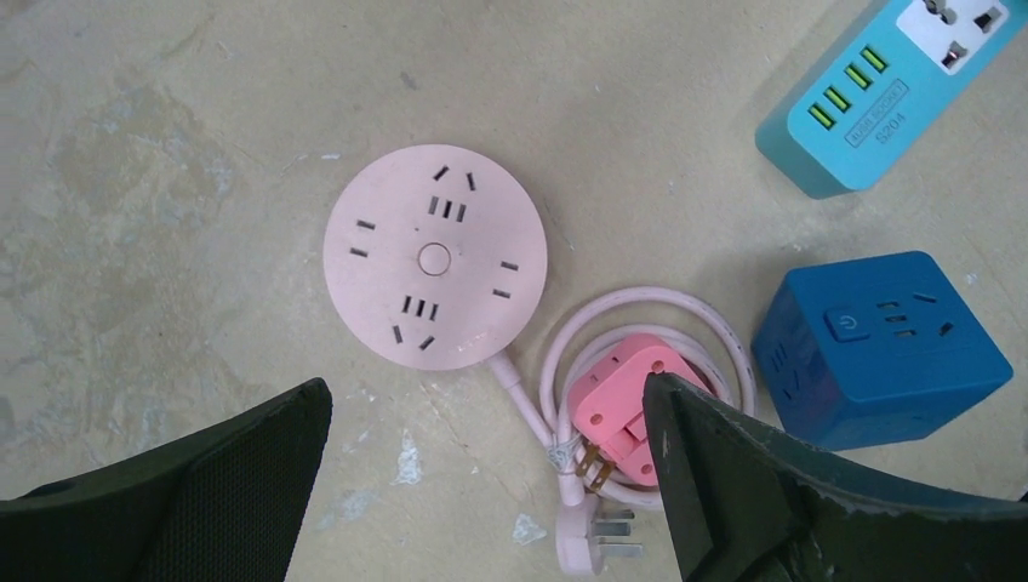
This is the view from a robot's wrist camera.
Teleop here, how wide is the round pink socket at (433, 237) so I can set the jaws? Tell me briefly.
Maybe 9.8 centimetres.

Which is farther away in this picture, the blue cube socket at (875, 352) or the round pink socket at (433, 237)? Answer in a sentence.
The more distant is the round pink socket.

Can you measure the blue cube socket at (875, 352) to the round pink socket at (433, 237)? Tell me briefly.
approx 17.8 centimetres

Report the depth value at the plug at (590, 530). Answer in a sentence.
I'd estimate 23.8 centimetres.

